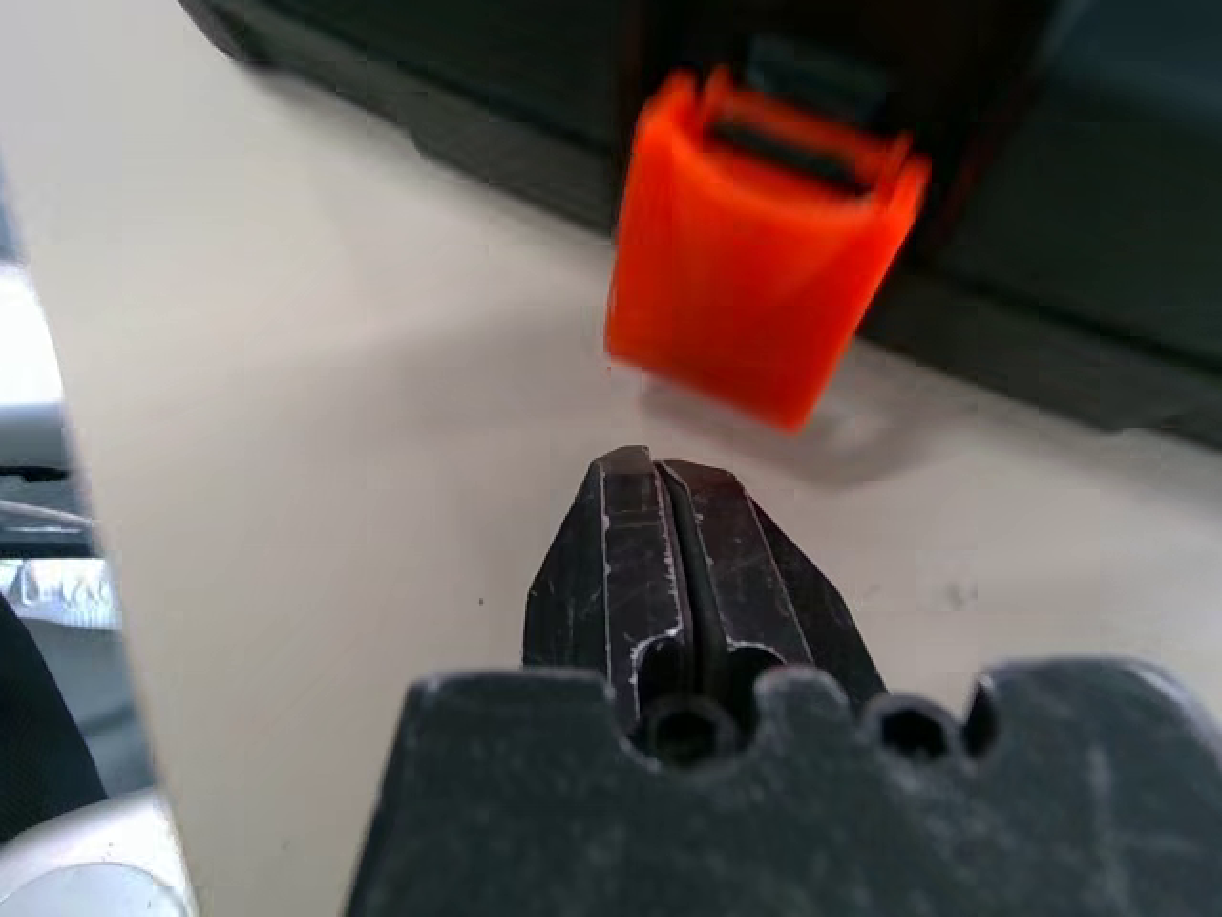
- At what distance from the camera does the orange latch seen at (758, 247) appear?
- 7.3 centimeters from the camera.
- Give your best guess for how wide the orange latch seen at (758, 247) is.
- The orange latch seen at (758, 247): about 2.7 centimeters.
